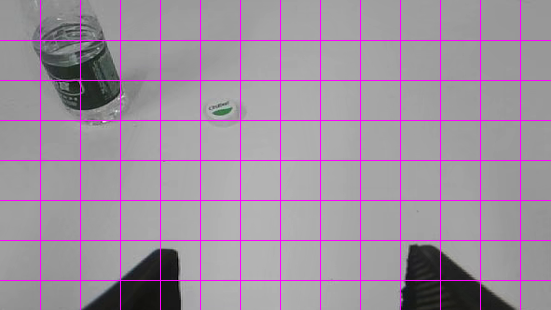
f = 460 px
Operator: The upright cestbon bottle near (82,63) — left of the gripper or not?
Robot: yes
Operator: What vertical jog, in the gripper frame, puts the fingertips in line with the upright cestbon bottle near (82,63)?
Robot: 0.004 m up
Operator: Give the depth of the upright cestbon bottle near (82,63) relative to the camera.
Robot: 0.401 m
